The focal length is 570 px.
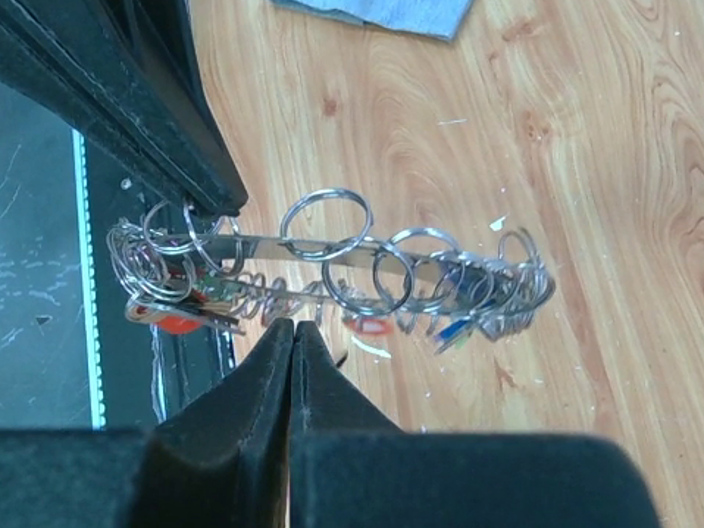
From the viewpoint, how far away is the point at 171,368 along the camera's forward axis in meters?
0.47

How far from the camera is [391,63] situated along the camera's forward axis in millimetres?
493

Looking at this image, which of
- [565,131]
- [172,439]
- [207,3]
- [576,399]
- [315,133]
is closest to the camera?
[172,439]

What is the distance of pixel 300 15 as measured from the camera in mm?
517

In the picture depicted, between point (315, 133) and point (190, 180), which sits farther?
point (315, 133)

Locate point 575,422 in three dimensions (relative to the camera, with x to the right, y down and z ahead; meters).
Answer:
(0.158, 0.112, 0.413)

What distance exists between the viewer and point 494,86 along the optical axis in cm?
47.5

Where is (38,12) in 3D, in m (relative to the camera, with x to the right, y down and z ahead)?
(-0.054, -0.044, 0.095)

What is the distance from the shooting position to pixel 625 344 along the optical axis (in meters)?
0.42

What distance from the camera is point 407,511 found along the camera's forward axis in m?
0.03

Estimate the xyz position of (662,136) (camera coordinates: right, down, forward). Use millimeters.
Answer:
(236, -98, 446)

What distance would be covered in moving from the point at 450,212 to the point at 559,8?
0.647 feet

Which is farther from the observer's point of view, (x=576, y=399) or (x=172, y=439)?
(x=576, y=399)

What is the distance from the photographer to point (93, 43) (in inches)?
3.91

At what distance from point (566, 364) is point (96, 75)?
39.3 centimetres

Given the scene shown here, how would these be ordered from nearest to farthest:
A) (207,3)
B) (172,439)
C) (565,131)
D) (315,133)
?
(172,439) → (565,131) → (315,133) → (207,3)

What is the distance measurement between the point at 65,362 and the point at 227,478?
503 mm

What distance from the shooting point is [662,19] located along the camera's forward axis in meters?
0.47

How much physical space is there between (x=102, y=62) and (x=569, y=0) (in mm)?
477

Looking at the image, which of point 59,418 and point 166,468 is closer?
point 166,468

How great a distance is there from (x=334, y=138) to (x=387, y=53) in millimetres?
89

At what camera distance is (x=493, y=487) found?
32mm

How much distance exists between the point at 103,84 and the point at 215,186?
0.097 ft
